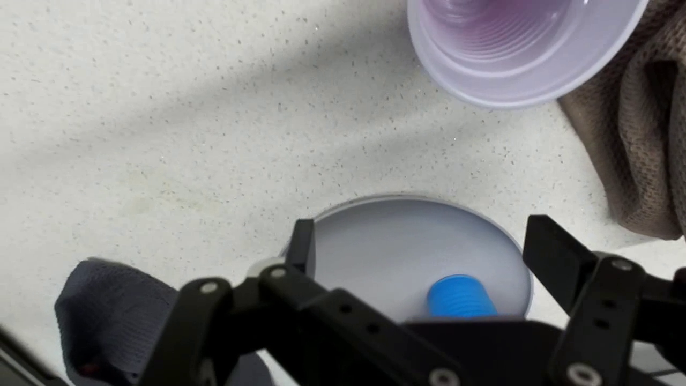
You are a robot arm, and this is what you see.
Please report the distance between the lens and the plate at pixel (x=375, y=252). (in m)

0.380 metres.

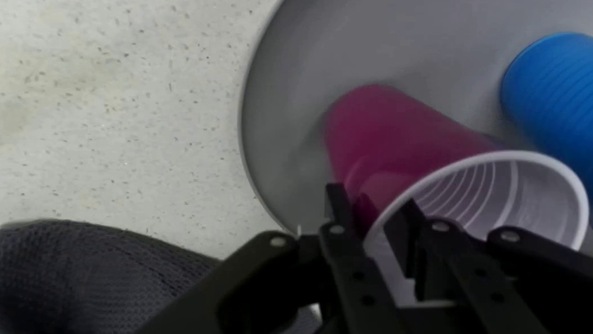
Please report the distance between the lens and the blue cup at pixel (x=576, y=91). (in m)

0.198 metres.

